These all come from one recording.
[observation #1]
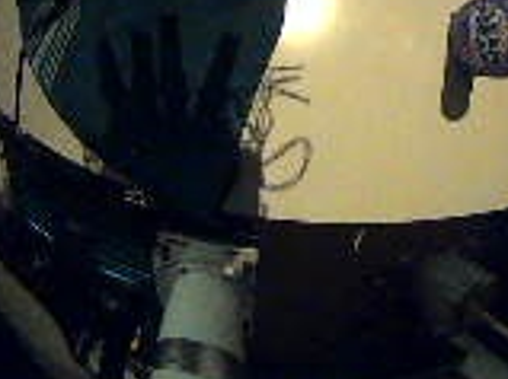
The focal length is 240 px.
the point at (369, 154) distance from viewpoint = 254 millimeters
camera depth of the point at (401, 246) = 1423 millimeters
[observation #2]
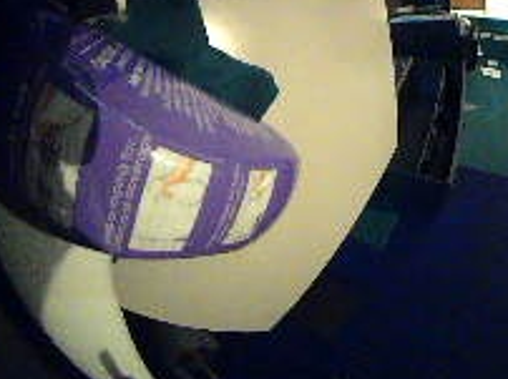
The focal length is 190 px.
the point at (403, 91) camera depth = 1323 millimeters
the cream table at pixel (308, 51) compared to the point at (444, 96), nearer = the cream table at pixel (308, 51)
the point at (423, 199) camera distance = 991 millimeters
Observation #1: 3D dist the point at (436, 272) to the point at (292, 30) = 1746 millimeters
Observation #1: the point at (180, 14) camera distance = 177 millimeters
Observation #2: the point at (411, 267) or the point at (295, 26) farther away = the point at (411, 267)
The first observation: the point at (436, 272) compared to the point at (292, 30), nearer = the point at (292, 30)
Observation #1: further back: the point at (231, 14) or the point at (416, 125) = the point at (416, 125)
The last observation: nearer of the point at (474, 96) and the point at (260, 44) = the point at (260, 44)
